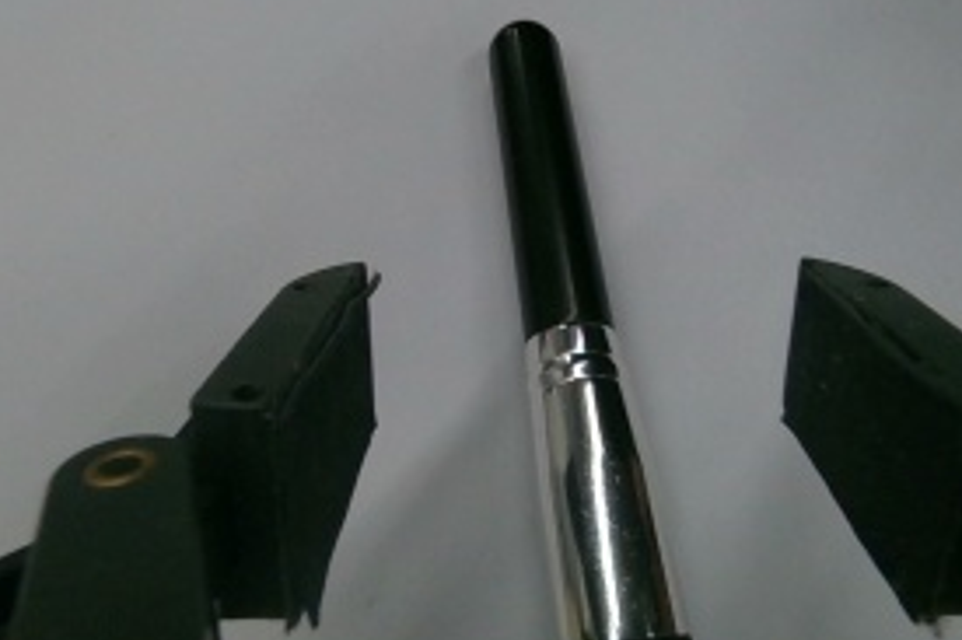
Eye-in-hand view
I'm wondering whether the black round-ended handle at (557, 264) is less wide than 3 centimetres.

yes

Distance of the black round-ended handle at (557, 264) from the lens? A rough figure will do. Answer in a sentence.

From where the picture was taken, the black round-ended handle at (557, 264) is about 6 inches away.

